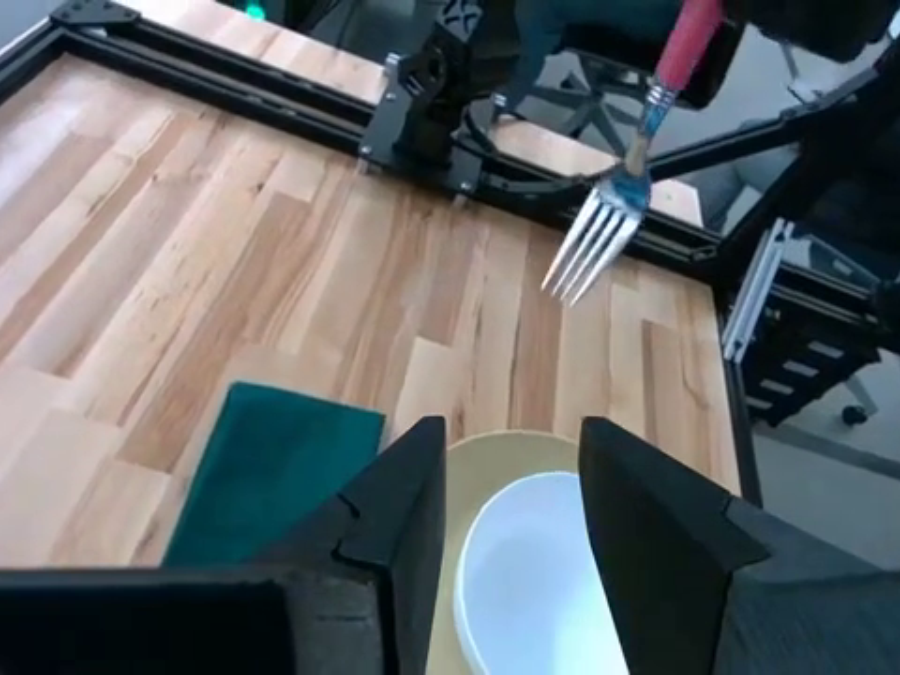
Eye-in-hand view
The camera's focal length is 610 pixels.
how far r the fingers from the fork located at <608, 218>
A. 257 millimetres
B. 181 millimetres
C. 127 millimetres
B.
